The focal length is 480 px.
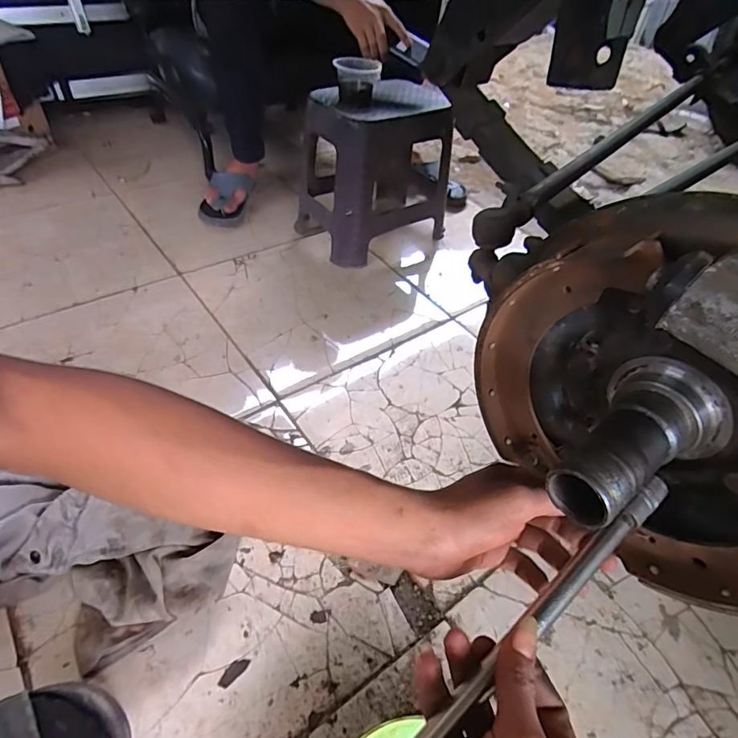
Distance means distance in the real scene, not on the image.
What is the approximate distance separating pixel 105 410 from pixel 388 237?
0.94 meters

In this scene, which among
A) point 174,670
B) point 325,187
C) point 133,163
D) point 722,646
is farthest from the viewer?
point 133,163

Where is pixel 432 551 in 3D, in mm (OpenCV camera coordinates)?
(41, 118, 314)

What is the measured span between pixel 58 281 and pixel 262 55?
2.201 ft

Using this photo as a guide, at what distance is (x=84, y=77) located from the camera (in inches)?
53.83

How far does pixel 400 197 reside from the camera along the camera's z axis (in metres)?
1.26

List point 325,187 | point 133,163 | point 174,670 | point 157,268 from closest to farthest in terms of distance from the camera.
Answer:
point 174,670
point 157,268
point 325,187
point 133,163

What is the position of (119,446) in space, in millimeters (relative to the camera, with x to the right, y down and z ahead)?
(-144, 45, 280)

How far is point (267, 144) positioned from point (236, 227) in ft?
1.33

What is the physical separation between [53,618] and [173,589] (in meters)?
0.14

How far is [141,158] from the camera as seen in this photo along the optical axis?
1.43m

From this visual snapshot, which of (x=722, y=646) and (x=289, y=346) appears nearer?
(x=722, y=646)

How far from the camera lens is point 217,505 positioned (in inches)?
11.79

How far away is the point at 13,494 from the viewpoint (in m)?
0.54

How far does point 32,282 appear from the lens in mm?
956

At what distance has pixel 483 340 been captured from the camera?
37.5 centimetres

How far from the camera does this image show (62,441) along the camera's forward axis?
0.886ft

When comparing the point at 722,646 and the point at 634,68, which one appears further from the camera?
the point at 634,68

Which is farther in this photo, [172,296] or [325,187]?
[325,187]

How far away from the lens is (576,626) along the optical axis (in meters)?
0.59

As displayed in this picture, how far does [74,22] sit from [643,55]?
87.66 inches

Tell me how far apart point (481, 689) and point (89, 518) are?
0.45 metres

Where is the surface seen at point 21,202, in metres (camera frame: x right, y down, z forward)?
(-0.817, -0.390, 1.138)
